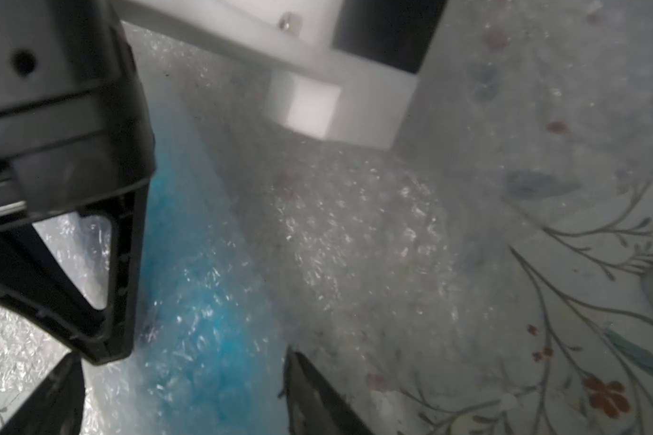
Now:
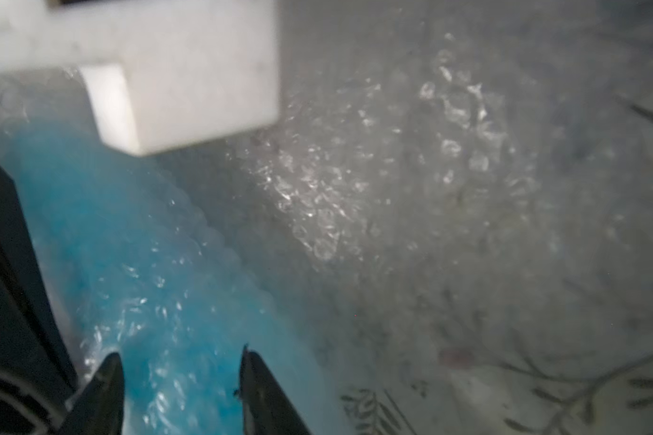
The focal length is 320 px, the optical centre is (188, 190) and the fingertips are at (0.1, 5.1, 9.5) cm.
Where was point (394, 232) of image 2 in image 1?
[361, 279]
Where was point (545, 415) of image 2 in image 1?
[422, 432]
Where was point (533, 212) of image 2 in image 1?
[446, 290]
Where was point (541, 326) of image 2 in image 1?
[432, 370]
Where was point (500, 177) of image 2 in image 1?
[434, 263]
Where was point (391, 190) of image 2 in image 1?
[367, 250]
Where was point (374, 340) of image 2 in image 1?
[325, 356]
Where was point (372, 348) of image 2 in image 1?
[323, 363]
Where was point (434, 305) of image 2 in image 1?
[372, 339]
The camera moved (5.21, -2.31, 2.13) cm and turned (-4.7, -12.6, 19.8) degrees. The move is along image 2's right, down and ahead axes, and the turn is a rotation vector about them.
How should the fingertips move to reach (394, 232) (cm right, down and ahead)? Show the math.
Same point in image 1: (361, 279)
Lens distortion: small
With the camera's turn undone = (361, 279) rotated by (4.7, 12.6, -19.8) degrees = (482, 178)
Parallax in x = 482 - 394 = 88 px
Pixels from centre = 482 - 188 = 294 px
Depth = (focal length * move right - pixels from centre * move ahead) / parallax = (320 * 5.21 - 294 * 2.13) / 88 = (1667.2 - 626.22) / 88 = 1040.98 / 88 = 11.8 cm
Right of the camera = (x - centre x) * depth / focal length = (394 - 188) * 11.8 / 320 = 7.6 cm
Down from the camera = (y - centre y) * depth / focal length = (232 - 190) * 11.8 / 320 = 1.5 cm
Offset = (right, down, depth) - fingertips = (7.6, 1.5, 11.8) - (0.1, 5.1, 9.5) = (7.5, -3.6, 2.3) cm
Between the fingers? no
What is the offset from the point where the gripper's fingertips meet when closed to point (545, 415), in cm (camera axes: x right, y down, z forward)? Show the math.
Same point in image 1: (422, 432)
Lens distortion: small
With the camera's turn undone = (422, 432) rotated by (4.7, 12.6, -19.8) degrees = (620, 325)
Parallax in y = 325 - 415 = -90 px
Pixels from centre = 325 - 190 = 135 px
Depth = (focal length * move down - pixels from centre * move ahead) / parallax = (320 * (-2.31) - 135 * 2.13) / (-90) = (-739.2 - 287.55) / (-90) = -1026.75 / (-90) = 11.4 cm
Right of the camera ≈ 12.8 cm
Down from the camera ≈ 7.5 cm
Offset = (right, down, depth) - fingertips = (12.8, 7.5, 11.4) - (0.1, 5.1, 9.5) = (12.7, 2.4, 1.9) cm
Between the fingers? no
